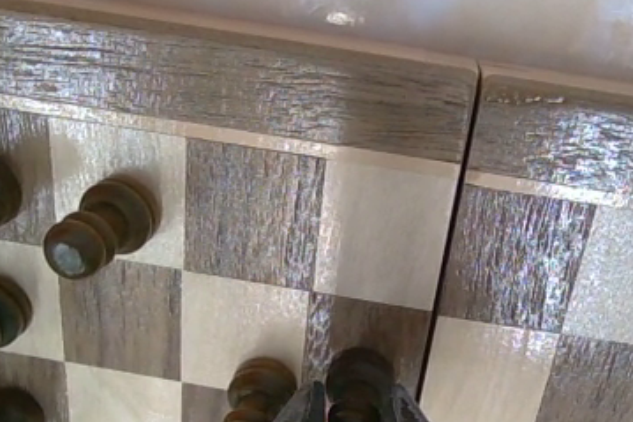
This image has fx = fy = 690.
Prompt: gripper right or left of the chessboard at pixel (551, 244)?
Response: left

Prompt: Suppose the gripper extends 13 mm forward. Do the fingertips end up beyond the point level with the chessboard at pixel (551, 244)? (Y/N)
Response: N

